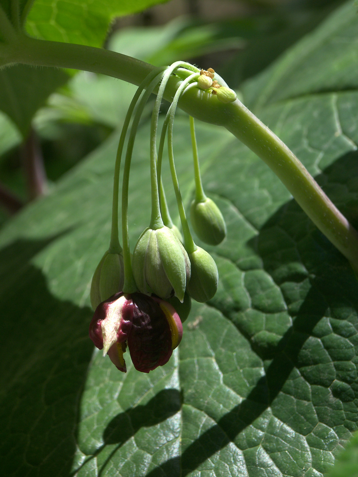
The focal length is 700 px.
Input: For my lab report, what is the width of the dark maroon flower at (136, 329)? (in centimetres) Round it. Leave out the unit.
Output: 3
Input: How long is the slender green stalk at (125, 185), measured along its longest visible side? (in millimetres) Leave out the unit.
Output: 68
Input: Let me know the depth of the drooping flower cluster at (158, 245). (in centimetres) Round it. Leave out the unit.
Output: 21
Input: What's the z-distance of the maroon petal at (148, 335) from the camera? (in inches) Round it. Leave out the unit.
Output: 8
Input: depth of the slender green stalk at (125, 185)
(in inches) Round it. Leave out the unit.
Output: 8
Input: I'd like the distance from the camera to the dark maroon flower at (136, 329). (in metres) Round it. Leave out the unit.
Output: 0.21
